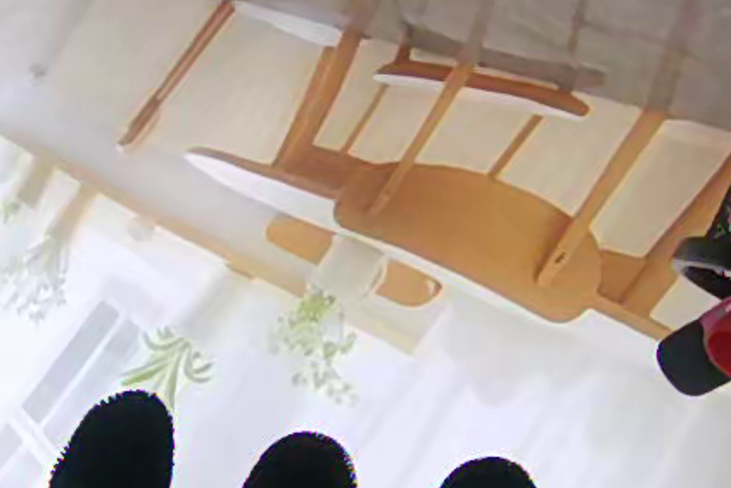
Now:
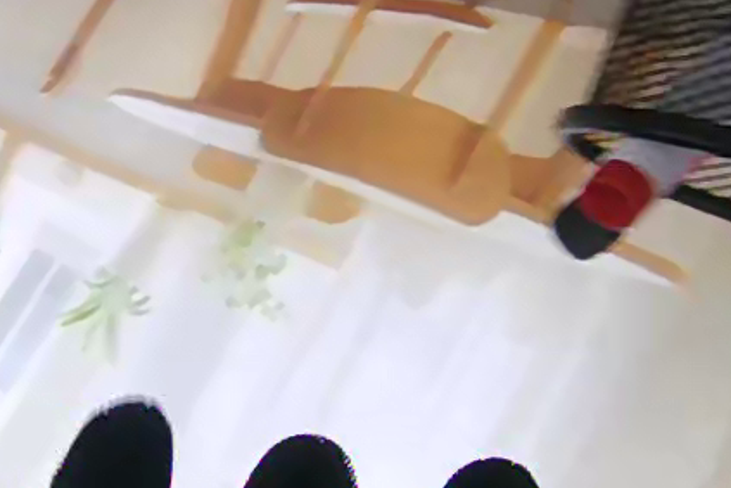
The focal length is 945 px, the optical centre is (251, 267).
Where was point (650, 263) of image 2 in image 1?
out of view
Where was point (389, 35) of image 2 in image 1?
[478, 114]
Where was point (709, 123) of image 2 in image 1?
out of view
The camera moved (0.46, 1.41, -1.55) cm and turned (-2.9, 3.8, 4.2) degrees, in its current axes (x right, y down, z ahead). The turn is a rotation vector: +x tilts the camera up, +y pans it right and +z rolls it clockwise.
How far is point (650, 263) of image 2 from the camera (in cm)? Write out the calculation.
Same point in image 1: out of view, so can't triangulate
Estimated depth ≈ 43.1 cm
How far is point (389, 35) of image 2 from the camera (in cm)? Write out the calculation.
Same point in image 1: (478, 114)
Lens distortion: small
Without the rotation = (478, 114) rotated by (2.9, -3.8, -4.2) degrees = (401, 53)
Disparity in y = 53 - 35 = 18 px
Pixels from centre = 53 - 267 = -214 px
Depth = (focal length × move down - pixels from centre × move ahead) / disparity = (945 × 1.41 - (-214) × (-1.55)) / 18 = (1332.45 - 331.7) / 18 = 1000.75 / 18 = 55.6 cm
